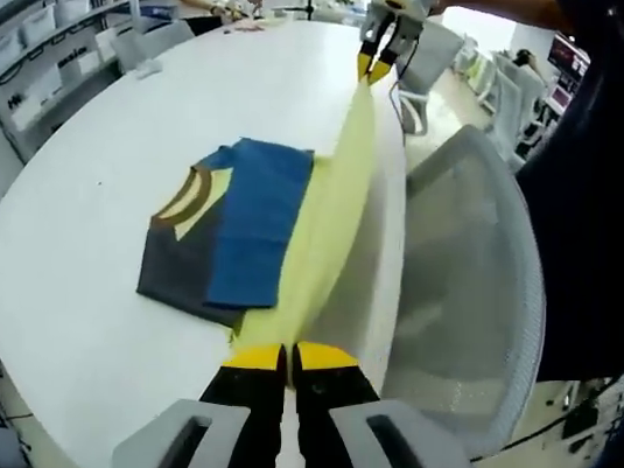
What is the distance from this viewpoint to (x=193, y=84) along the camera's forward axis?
23.89 inches

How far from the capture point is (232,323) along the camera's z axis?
269 mm

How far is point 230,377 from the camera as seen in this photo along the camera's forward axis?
0.077m

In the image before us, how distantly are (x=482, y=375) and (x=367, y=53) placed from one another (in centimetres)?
43.3

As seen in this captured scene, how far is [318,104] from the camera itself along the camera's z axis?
55.2 cm

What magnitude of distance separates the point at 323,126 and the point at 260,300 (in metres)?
0.385

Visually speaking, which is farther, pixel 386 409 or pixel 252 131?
pixel 252 131

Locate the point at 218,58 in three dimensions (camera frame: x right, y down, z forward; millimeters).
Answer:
(-355, -695, 749)

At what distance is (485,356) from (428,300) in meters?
0.114

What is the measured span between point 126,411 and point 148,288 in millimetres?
176

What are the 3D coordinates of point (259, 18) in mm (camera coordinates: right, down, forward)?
(-361, -1651, 1325)

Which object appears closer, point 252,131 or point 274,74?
point 252,131

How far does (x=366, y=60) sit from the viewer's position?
28.4cm

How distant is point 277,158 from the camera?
42.0 cm

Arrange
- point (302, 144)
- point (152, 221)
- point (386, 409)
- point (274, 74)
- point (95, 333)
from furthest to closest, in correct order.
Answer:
1. point (274, 74)
2. point (302, 144)
3. point (152, 221)
4. point (95, 333)
5. point (386, 409)

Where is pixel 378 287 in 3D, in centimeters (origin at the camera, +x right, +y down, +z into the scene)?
(8.8, 7.0, 31.4)

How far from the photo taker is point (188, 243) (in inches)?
12.46

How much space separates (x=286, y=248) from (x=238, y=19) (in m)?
2.070

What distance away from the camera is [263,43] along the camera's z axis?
88.7 cm

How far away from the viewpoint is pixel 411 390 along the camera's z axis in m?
0.234

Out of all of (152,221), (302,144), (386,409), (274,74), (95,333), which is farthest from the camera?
(274,74)

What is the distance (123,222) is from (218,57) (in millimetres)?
817
